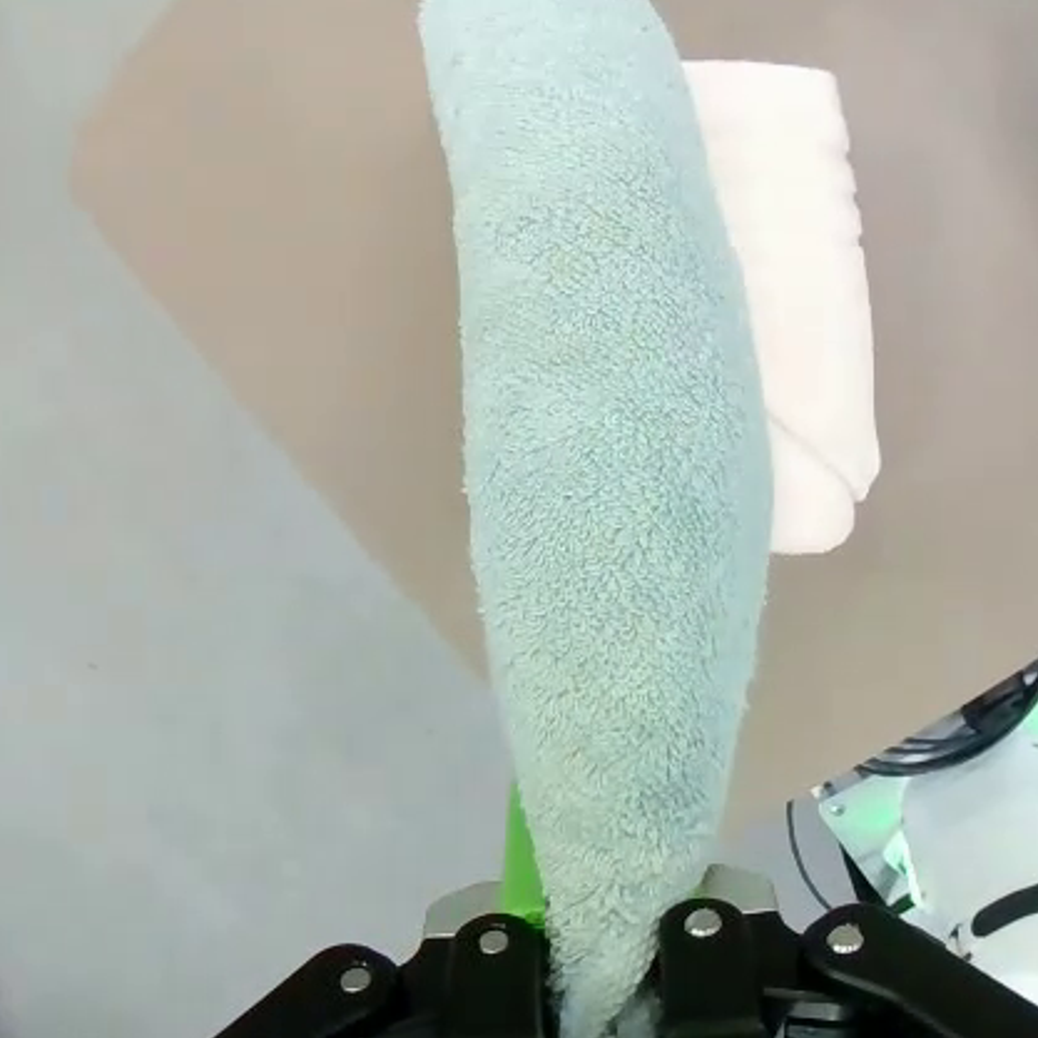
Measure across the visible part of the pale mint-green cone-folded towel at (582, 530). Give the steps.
Actual span ≈ 4.6 cm
Edges: (470, 541), (768, 512)
Apparent span = √((768 − 470)² + (541 − 512)²) = 299 px
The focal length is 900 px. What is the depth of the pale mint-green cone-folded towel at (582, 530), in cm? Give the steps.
Distance = focal length × actual span / apparent span = 900 × 4.6 / 299 = 13.8 cm
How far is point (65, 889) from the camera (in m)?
2.125
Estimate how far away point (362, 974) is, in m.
0.104
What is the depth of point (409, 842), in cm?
174.4
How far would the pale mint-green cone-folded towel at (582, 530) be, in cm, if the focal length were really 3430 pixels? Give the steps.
Distance = focal length × actual span / apparent span = 3430 × 4.6 / 299 = 52.8 cm
